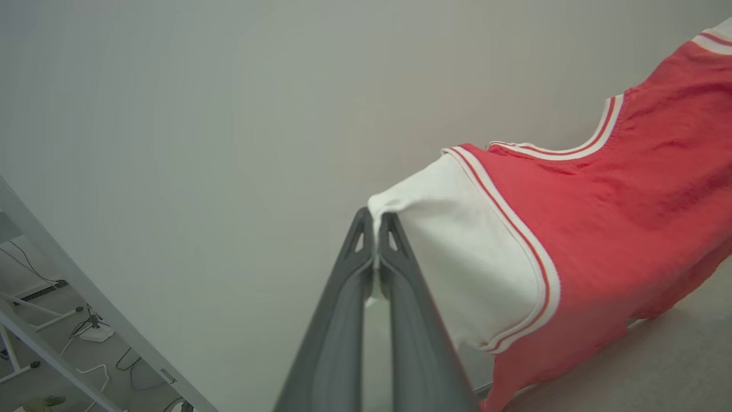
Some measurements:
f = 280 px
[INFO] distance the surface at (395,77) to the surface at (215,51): 183 mm.
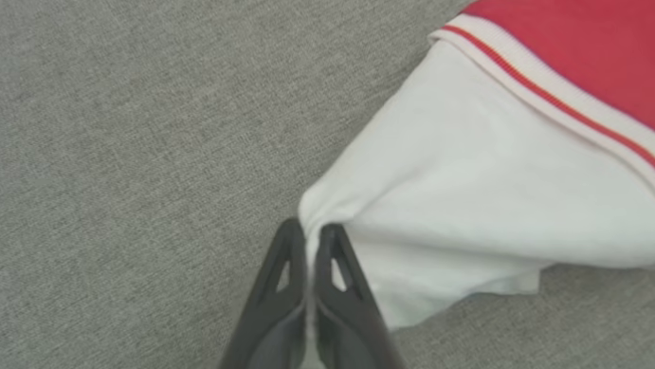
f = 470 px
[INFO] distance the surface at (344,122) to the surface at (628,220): 98 mm.
